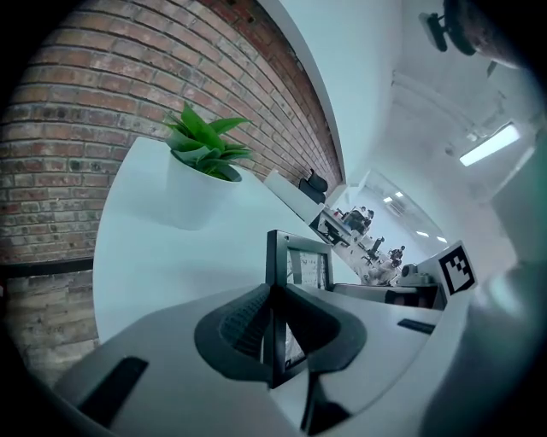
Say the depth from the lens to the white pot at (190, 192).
13.4 centimeters
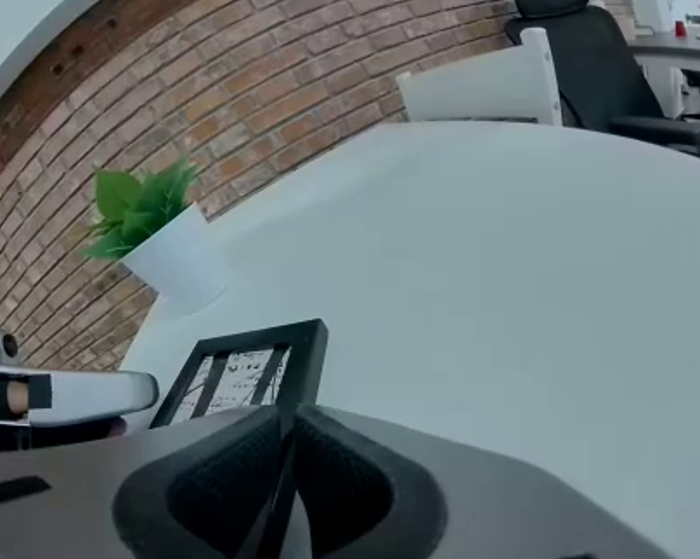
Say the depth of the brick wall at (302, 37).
54.4 centimeters
